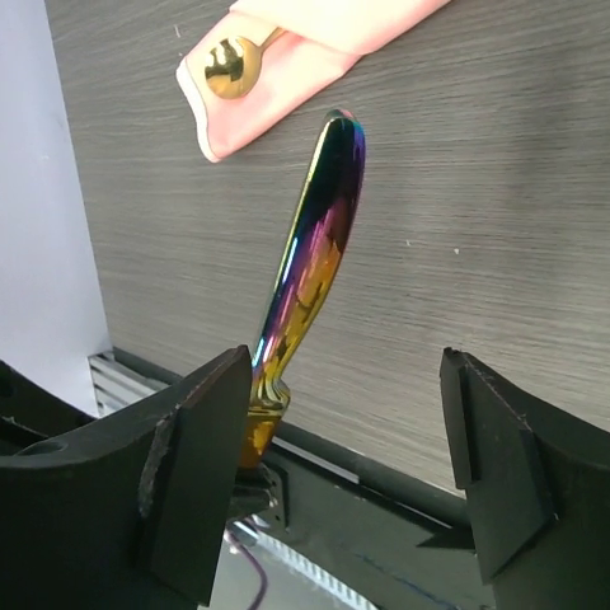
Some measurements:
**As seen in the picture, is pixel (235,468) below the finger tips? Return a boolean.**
True

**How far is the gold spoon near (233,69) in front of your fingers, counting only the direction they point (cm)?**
26.5

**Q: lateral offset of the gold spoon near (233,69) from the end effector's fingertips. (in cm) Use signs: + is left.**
+8.4

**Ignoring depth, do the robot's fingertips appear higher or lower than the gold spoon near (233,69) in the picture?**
Lower

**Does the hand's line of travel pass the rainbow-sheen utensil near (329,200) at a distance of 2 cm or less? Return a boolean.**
False

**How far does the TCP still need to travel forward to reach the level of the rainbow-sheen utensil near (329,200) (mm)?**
14

